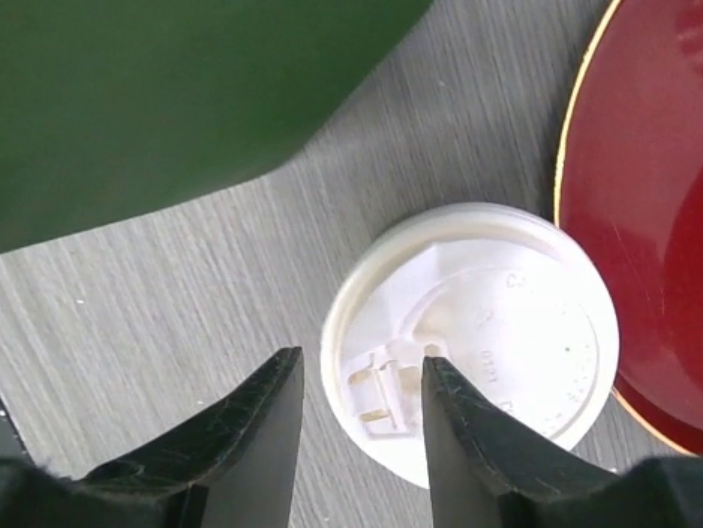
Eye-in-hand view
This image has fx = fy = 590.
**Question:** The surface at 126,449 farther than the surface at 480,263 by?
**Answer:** 153 millimeters, approximately.

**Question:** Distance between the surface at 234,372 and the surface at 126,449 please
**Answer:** That's roughly 71 millimeters.

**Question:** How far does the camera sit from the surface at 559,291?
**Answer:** Its depth is about 151 millimeters.

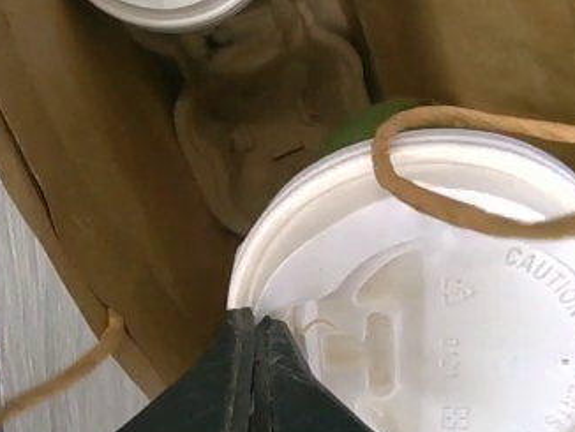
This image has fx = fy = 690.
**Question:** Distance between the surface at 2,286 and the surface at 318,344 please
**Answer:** That's roughly 322 millimeters.

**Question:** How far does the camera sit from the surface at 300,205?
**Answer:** Its depth is about 137 millimeters.

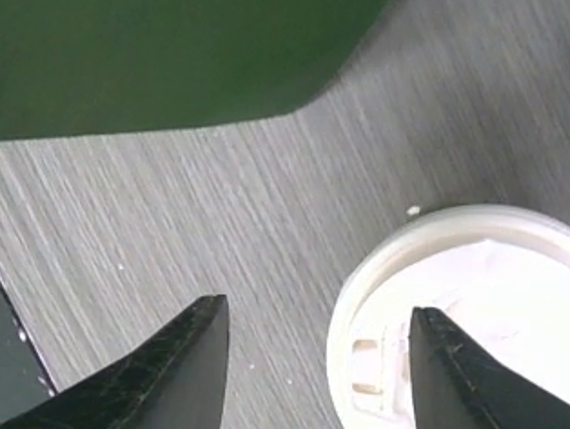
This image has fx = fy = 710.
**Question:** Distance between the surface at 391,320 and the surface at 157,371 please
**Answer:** That's roughly 102 millimeters.

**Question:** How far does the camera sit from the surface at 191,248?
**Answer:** Its depth is about 324 millimeters.

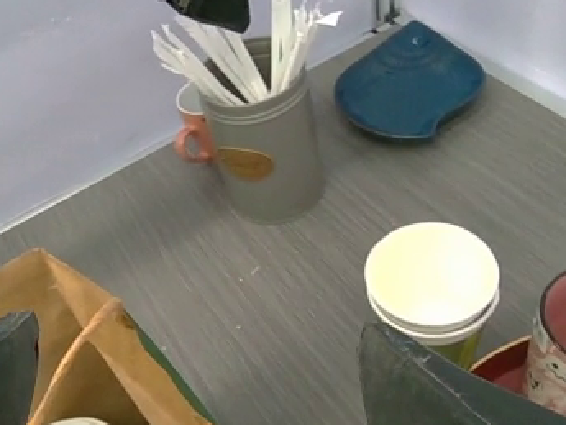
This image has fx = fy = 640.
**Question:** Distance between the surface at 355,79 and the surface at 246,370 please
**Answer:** That's roughly 385 millimeters.

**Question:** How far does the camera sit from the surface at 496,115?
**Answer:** Its depth is about 742 millimeters.

